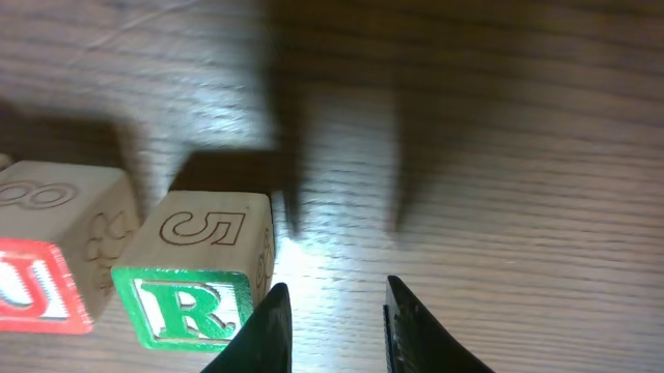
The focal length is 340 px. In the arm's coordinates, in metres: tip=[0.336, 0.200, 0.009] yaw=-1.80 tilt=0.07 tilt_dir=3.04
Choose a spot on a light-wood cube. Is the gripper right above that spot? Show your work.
Light-wood cube: at (67, 202)
Spot straight below the gripper: (328, 262)
Error right in the picture ≈ -0.061 m
Error up in the picture ≈ 0.035 m
Picture right, in the arm's axes = (cos(yaw), sin(yaw)) = (cos(-1.80), sin(-1.80)) = (-0.227, -0.974)
Picture up, in the arm's axes = (-sin(yaw), cos(yaw)) = (0.974, -0.227)
Move = error right × picture right + error up × picture up = -0.061 × (-0.227, -0.974) + 0.035 × (0.974, -0.227) = (0.048, 0.051) m
Target = tip + move = (0.336, 0.200) + (0.048, 0.051) = (0.384, 0.251) m
Distance to move = √(0.048² + 0.051²) = 0.070 m
Lined up (within 0.02 m)? 0.070 ≥ 0.02, so no
